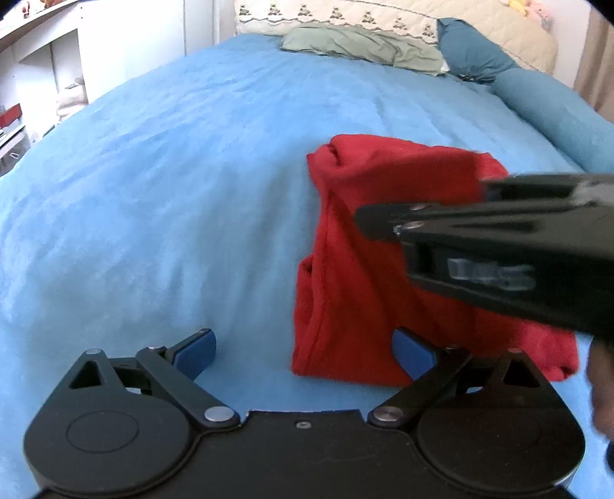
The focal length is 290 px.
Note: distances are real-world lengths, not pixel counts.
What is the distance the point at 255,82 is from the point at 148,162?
1.093ft

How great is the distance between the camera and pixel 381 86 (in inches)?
21.65

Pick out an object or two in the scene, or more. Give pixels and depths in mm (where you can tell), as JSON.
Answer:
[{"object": "dark teal cushion", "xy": [472, 50], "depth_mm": 854}, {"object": "teal bolster", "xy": [556, 114]}, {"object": "blue bedspread", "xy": [172, 172], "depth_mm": 234}]

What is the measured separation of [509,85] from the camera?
68.5 centimetres

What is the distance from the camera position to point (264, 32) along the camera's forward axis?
1040 mm

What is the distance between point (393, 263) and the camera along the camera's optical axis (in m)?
0.154

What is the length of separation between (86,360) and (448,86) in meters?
1.030

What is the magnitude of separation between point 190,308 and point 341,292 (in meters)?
0.086

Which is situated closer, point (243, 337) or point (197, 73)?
point (243, 337)

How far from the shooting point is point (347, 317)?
147 mm

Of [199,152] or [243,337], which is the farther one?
[199,152]

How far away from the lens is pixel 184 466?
43 mm

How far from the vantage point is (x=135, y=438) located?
4.6cm

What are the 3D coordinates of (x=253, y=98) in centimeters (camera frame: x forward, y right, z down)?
(38.8, -8.0, -26.5)

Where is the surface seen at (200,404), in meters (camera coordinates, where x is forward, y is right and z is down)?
(0.064, -0.027, 0.035)

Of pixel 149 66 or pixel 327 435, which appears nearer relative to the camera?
pixel 327 435

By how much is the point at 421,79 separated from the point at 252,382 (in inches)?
37.80

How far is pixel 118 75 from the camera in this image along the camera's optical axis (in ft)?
1.887
